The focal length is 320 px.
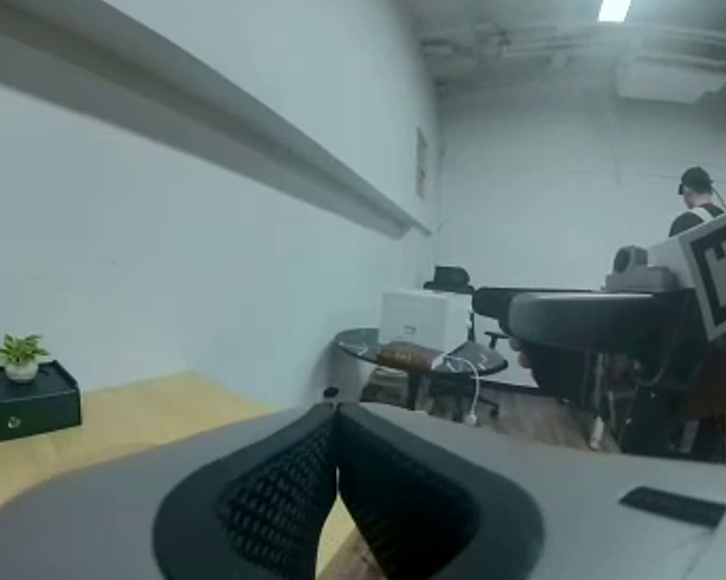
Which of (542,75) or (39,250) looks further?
(542,75)

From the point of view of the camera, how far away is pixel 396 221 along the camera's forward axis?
2557mm

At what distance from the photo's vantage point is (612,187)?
2.666 meters

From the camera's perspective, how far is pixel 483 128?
10.100 ft

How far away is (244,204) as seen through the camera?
0.955m

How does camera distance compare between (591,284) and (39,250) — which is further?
(591,284)

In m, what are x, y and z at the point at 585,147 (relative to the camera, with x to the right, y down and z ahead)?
(2.273, -1.370, 2.721)

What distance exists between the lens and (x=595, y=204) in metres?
2.745

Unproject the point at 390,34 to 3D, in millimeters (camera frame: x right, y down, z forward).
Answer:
(210, -1592, 1648)

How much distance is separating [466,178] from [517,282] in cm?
118.8

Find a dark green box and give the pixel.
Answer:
(7, 409)

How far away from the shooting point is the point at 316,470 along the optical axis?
0.095m

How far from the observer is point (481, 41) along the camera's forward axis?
89.07 inches

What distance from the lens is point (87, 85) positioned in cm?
43.2

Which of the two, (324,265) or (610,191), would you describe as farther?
(610,191)

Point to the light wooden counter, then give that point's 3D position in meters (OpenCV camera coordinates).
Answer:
[130,422], at (-0.436, 0.266, 0.503)

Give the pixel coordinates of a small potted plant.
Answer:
[22,350]

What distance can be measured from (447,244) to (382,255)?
1317mm

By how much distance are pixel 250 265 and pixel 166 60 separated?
2.193ft

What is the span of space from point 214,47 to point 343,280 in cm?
131.4
